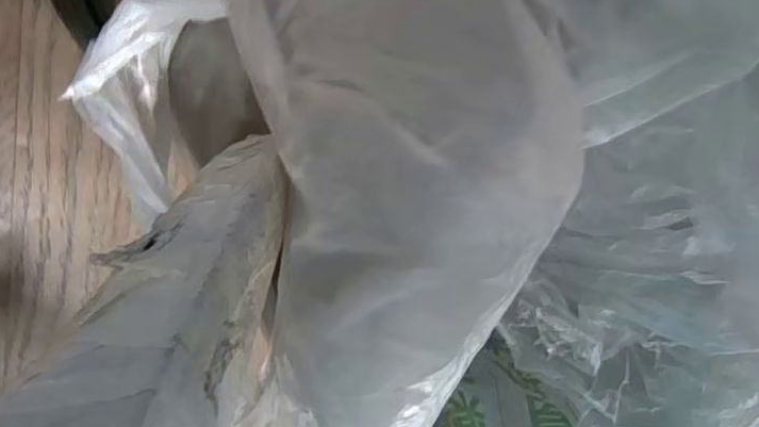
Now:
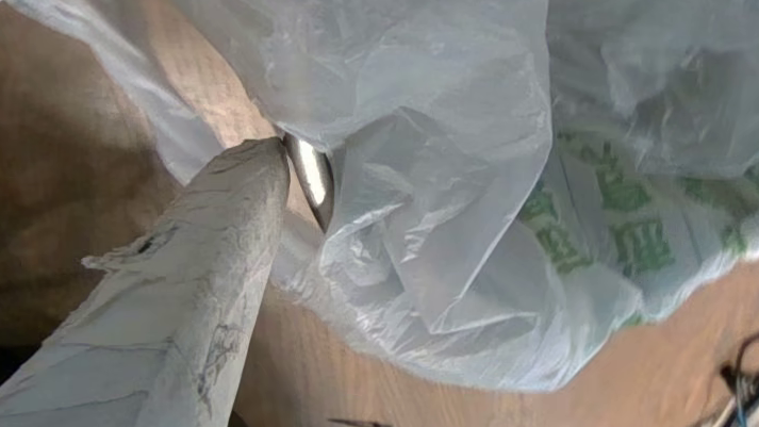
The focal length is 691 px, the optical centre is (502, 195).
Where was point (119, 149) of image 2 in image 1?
out of view
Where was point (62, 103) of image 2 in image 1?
out of view
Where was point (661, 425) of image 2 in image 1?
out of view
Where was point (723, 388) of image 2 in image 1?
out of view
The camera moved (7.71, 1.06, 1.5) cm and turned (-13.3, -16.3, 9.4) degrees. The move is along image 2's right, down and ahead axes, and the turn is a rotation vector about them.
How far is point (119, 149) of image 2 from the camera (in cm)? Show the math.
Match in image 1: out of view, so can't triangulate
Estimated depth ≈ 42.4 cm
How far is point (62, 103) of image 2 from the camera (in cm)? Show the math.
Match in image 1: out of view, so can't triangulate
Estimated depth ≈ 39.3 cm
